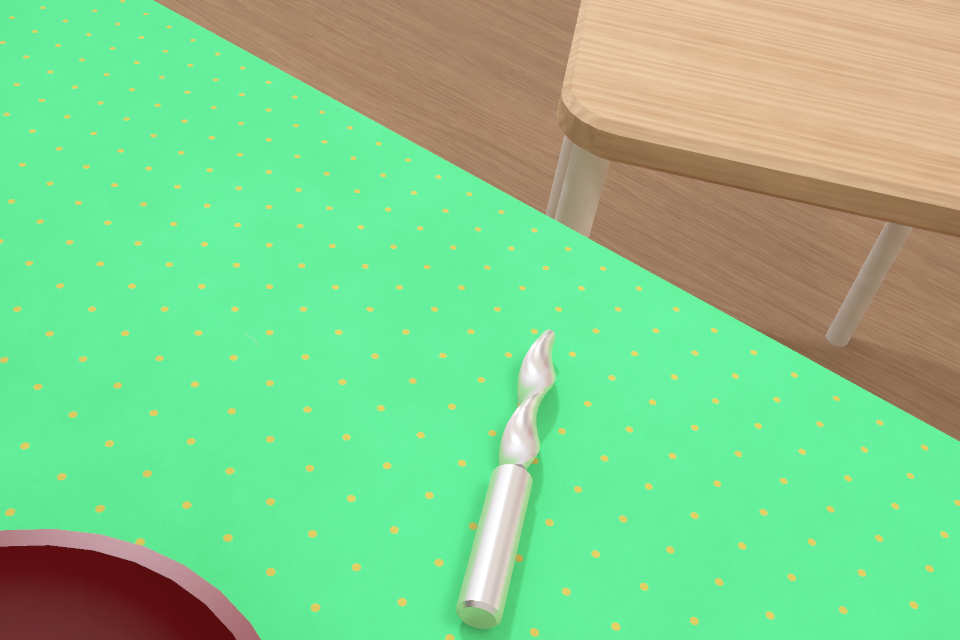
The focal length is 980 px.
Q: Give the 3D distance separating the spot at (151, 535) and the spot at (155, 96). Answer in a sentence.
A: The vector from the spot at (151, 535) to the spot at (155, 96) has a length of 0.152 m.
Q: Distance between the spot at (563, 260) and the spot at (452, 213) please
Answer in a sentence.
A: The spot at (563, 260) and the spot at (452, 213) sit about 0.033 m from each other.
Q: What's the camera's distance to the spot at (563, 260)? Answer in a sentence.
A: From the viewpoint of this photo, the spot at (563, 260) is 0.258 m away.
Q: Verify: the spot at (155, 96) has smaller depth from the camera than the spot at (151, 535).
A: No.
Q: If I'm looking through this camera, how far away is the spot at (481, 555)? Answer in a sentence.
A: The estimated depth of the spot at (481, 555) from the camera is 0.180 m.
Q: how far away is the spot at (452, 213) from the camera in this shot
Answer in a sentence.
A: From the lens, the spot at (452, 213) is about 0.266 m away.
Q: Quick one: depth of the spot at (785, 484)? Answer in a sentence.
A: The spot at (785, 484) has a depth from the camera of 0.213 m.
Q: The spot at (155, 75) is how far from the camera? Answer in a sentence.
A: Looking through the camera, the spot at (155, 75) is about 0.294 m away.
